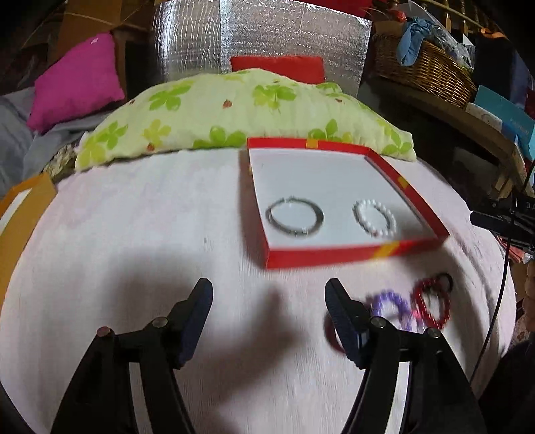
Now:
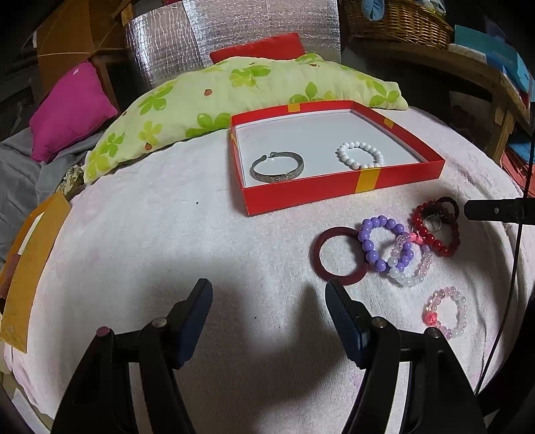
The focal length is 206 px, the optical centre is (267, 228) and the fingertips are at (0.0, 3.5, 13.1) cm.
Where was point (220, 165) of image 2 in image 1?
[231, 195]
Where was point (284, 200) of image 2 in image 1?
[303, 261]
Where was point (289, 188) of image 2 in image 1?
[311, 252]
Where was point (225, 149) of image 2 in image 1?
[237, 176]
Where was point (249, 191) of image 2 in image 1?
[275, 253]
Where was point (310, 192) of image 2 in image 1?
[328, 257]
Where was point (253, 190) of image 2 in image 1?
[279, 252]
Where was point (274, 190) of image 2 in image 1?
[297, 252]
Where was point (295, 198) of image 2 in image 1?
[313, 260]
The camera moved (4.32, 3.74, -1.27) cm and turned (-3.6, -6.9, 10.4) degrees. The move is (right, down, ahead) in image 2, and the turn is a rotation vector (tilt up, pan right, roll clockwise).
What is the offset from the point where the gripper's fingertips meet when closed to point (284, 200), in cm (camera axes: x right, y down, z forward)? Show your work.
Same point in image 1: (303, 261)
Lens distortion: small
Without the rotation = (303, 261) rotated by (3.6, 6.9, -10.4) degrees = (333, 239)
Shift in x = 333 - 284 = 49 px
Pixels from centre = 333 - 267 = 66 px
Depth = (focal length * move right - pixels from centre * move ahead) / shift = (206 * 4.32 - 66 * (-1.27)) / 49 = (889.92 - (-83.82)) / 49 = 973.74 / 49 = 19.9 cm
Right of the camera = (x - centre x) * depth / focal length = (284 - 267) * 19.9 / 206 = 1.6 cm
Down from the camera = (y - centre y) * depth / focal length = (200 - 228) * 19.9 / 206 = -2.7 cm
From the fingertips = (right, down, depth) - fingertips = (1.6, -2.7, 19.9) - (0.0, 3.5, 13.1) = (1.6, -6.2, 6.8) cm
Is that point where the fingertips would close? no
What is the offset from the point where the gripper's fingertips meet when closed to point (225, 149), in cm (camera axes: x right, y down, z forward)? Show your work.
Same point in image 1: (237, 176)
Lens distortion: small
Without the rotation = (237, 176) rotated by (3.6, 6.9, -10.4) degrees = (252, 167)
Shift in x = 252 - 225 = 27 px
Pixels from centre = 252 - 267 = -15 px
Depth = (focal length * move right - pixels from centre * move ahead) / shift = (206 * 4.32 - (-15) * (-1.27)) / 27 = (889.92 - 19.05) / 27 = 870.87 / 27 = 32.3 cm
Right of the camera ≈ -7.1 cm
Down from the camera ≈ -13.4 cm
From the fingertips = (right, down, depth) - fingertips = (-7.1, -13.4, 32.3) - (0.0, 3.5, 13.1) = (-7.1, -16.9, 19.2) cm
Is that point where the fingertips would close? no
